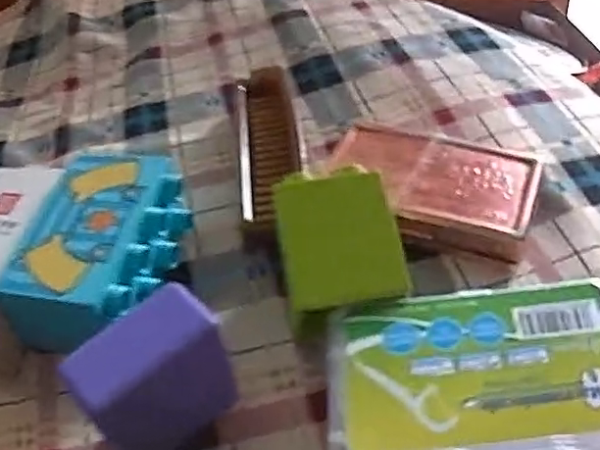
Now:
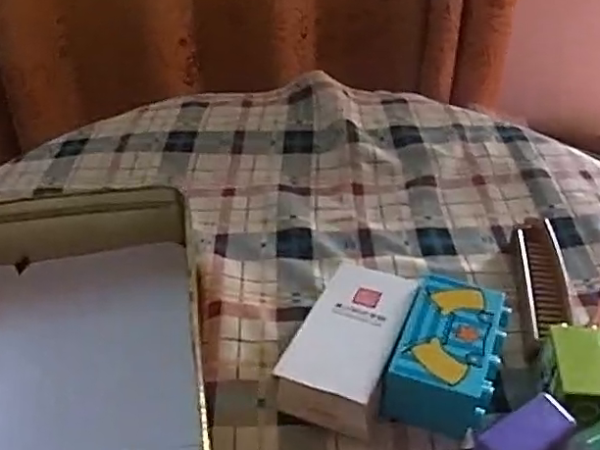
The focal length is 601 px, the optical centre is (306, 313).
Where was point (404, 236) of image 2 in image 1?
[109, 122]
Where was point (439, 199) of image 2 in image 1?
[163, 70]
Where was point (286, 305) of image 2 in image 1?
out of view
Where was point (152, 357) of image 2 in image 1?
out of view
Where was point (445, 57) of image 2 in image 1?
out of view
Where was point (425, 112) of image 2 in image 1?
out of view
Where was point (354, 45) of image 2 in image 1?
out of view
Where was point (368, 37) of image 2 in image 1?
out of view
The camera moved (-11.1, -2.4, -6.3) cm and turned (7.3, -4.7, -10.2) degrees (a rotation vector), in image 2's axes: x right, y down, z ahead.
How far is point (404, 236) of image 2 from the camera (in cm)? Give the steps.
Same point in image 1: (109, 122)
Lens distortion: too large to triangulate
Depth: about 33.6 cm
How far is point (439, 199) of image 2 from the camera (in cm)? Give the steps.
Same point in image 1: (163, 70)
Lens distortion: too large to triangulate
Depth: about 35.7 cm
